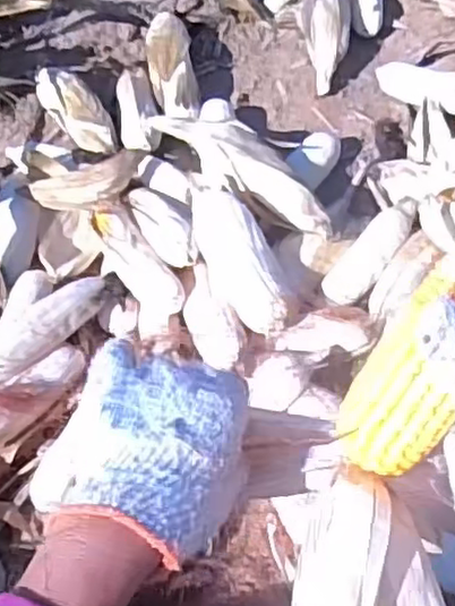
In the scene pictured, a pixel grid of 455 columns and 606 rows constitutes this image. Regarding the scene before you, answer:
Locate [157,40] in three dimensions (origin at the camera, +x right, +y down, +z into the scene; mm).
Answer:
(-106, -396, 1123)

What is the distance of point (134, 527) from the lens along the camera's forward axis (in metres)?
0.314

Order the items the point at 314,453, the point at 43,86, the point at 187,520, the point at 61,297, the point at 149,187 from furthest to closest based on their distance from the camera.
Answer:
1. the point at 43,86
2. the point at 149,187
3. the point at 61,297
4. the point at 314,453
5. the point at 187,520

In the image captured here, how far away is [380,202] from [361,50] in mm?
315

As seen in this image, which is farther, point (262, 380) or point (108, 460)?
point (262, 380)

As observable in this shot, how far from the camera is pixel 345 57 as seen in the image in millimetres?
1169

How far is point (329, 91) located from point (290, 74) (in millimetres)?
75

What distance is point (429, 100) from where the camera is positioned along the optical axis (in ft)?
3.623

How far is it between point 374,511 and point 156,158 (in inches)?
30.12

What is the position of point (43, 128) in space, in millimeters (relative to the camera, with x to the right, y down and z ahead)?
(-281, -265, 1119)

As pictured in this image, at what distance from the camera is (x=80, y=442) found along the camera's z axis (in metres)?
0.363

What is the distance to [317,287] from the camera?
0.912 meters

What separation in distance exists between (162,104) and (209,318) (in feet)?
1.275

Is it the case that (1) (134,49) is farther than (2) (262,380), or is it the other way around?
(1) (134,49)

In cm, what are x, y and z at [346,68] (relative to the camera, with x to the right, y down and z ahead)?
(18.6, -36.7, 117.8)

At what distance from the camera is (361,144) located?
1.110m

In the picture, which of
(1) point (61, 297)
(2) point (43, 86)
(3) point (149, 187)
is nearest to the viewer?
(1) point (61, 297)

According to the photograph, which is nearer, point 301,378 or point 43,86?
point 301,378

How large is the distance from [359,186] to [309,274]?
0.202 m

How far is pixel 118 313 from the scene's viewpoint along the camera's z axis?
2.960 ft

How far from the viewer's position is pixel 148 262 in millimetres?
895

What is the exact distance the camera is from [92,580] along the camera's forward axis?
29.6cm

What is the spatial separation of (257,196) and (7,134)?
1.433 feet
